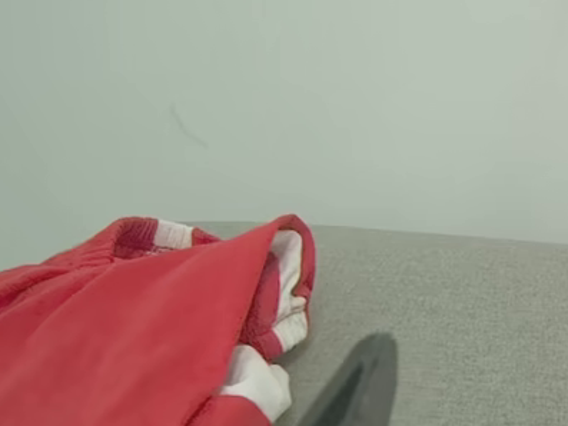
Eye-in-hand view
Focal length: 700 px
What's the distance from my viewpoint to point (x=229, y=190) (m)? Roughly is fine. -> 0.67m
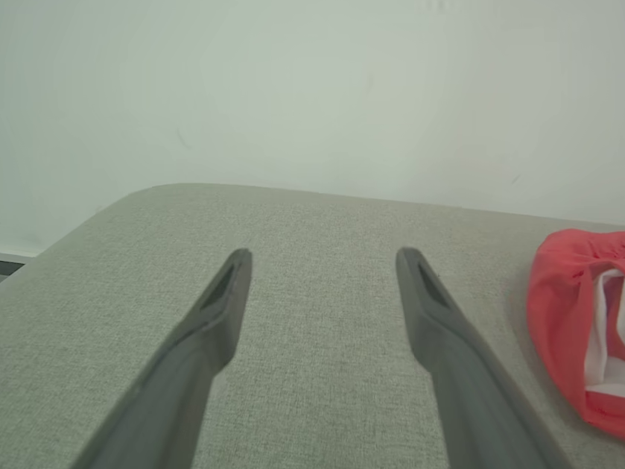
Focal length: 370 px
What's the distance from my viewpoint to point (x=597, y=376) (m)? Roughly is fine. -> 0.21m
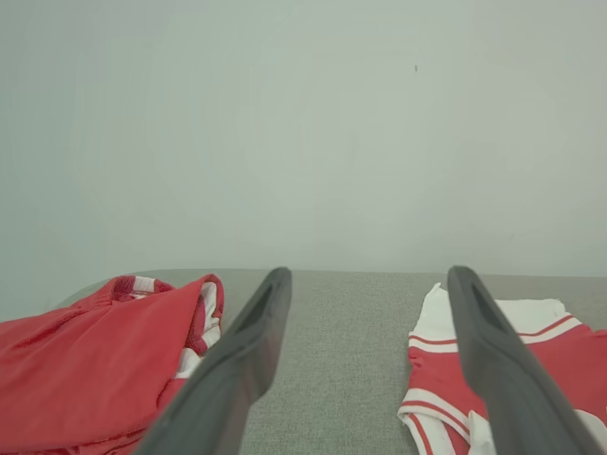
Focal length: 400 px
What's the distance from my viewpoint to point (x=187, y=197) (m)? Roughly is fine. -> 0.63m
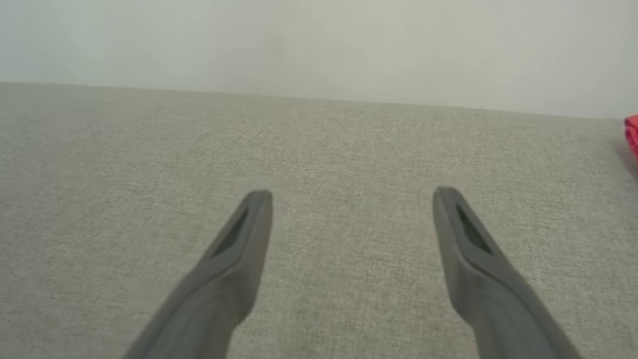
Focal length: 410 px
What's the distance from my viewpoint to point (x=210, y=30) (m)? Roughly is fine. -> 0.52m
